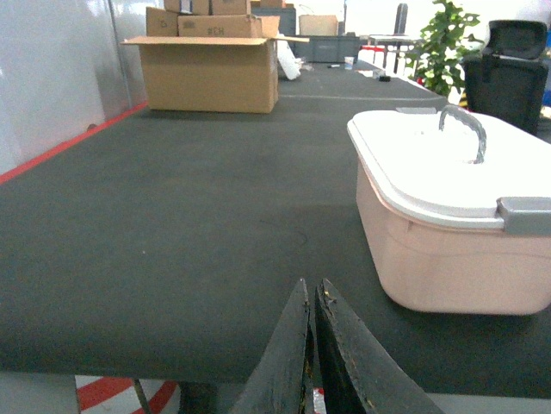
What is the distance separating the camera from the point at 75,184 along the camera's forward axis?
0.714 m

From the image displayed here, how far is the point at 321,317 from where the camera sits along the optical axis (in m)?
0.084

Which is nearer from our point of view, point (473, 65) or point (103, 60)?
point (103, 60)

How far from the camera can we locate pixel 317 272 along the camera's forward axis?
0.464m

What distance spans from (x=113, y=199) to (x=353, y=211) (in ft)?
1.461

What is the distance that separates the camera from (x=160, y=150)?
0.895m

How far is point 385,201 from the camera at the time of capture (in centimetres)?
33.4

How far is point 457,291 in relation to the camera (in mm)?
357

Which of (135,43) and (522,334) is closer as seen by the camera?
(522,334)

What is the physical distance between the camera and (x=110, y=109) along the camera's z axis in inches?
46.33

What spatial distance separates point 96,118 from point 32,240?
2.302 feet

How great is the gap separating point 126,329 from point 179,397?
29.50 inches

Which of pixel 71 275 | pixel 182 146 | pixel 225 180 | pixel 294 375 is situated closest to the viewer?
pixel 294 375

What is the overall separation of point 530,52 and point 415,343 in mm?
1626

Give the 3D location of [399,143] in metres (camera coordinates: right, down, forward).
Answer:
(0.150, -0.090, 0.434)

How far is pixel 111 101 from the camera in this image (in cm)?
118.2

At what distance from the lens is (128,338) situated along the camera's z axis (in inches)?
15.02

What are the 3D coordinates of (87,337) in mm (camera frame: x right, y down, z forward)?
(-214, 137, 383)

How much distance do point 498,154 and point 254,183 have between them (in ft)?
1.472

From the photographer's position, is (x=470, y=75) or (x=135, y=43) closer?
(x=135, y=43)

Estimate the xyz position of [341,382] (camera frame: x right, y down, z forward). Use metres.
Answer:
(0.012, 0.033, 0.068)

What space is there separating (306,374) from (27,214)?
2.271 ft

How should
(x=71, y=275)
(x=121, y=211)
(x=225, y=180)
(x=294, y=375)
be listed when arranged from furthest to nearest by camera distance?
(x=225, y=180), (x=121, y=211), (x=71, y=275), (x=294, y=375)
